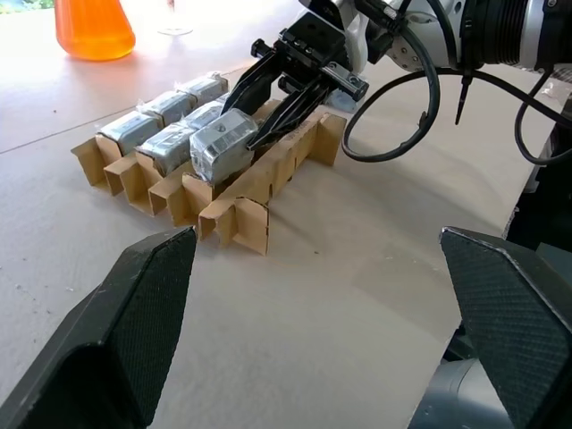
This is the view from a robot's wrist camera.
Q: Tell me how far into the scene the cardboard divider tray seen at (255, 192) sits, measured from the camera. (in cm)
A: 26.3
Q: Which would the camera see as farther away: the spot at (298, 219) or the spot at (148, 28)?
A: spot at (148, 28)
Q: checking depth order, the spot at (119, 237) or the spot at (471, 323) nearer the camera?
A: spot at (471, 323)
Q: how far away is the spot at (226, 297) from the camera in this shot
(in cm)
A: 22.0
